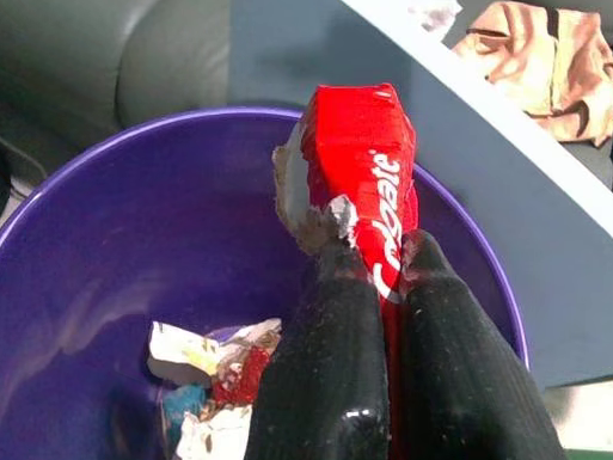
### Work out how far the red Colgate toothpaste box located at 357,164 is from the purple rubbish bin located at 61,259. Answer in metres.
0.237 m

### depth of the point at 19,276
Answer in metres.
0.253 m

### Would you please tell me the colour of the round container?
Purple

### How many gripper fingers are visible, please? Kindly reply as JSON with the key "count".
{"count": 2}

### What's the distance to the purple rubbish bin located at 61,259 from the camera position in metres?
0.284 m

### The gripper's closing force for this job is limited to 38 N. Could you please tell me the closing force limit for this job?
38 N

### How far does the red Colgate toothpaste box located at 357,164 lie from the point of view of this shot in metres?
0.104 m

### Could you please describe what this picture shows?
A black two-fingered gripper holds a crumpled red Colgate package over a round purple container with some crumpled scraps inside.

